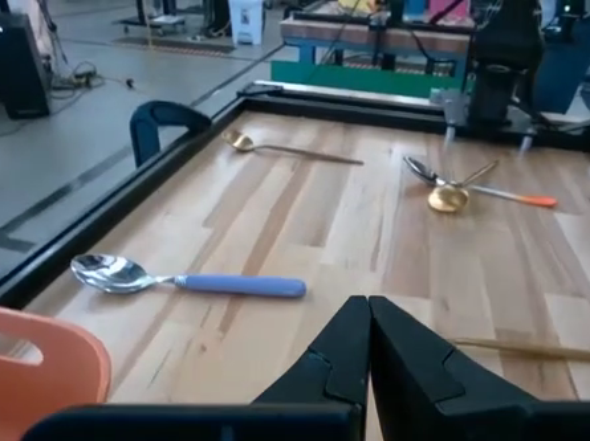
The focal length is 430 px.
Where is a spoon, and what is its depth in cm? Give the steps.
Location: (117, 276)
Edges: (71, 269), (296, 297)
Size in the image = √((296 − 71)² + (297 − 269)²) = 227 px
Real size ≈ 15.8 cm
Distance = focal length × real size / size in the image = 430 × 15.8 / 227 = 29.9 cm
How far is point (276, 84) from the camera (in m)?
0.726
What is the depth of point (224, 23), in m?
5.348
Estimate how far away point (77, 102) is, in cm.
326.0
